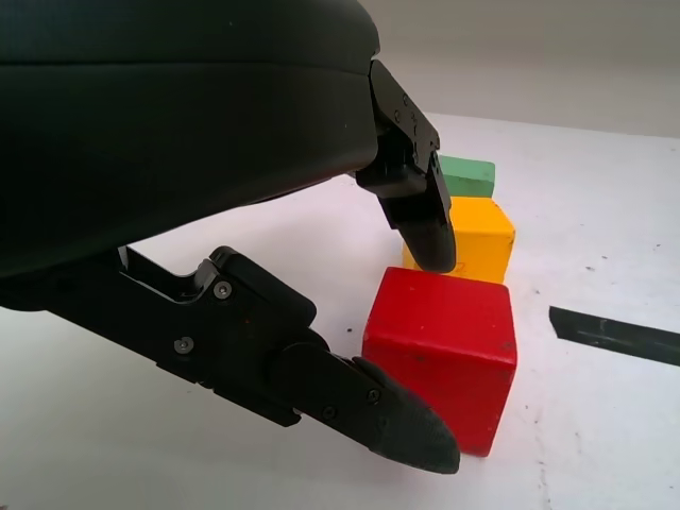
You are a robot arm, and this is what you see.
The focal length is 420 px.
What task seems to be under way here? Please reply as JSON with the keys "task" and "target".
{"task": "grasping a block", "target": "red block"}
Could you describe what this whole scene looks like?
A black robotic gripper reaches in from the left over a white, slightly scuffed surface. Its fingers are around a red block, with a yellow-orange block and a green block behind it. A strip of dark tape or similar material lies on the surface to the right.
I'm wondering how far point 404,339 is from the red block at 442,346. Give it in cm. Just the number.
1.2
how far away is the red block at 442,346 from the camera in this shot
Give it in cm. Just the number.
12.8
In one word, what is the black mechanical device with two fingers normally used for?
Gripping
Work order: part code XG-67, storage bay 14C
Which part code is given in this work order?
The part code given is XG-67.
